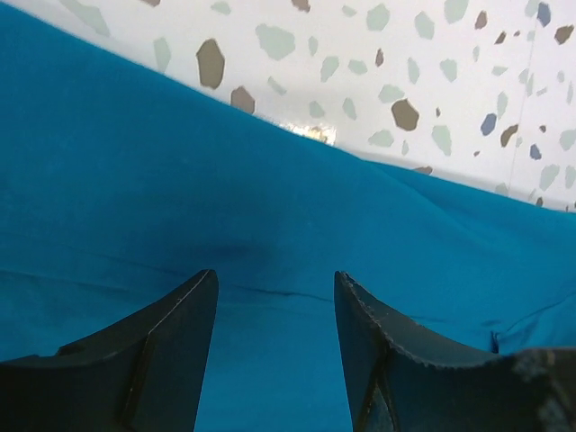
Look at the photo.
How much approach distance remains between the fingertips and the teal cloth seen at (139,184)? The teal cloth seen at (139,184) is 31 mm ahead.
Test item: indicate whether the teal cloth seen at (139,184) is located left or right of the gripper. It's left for the teal cloth seen at (139,184).
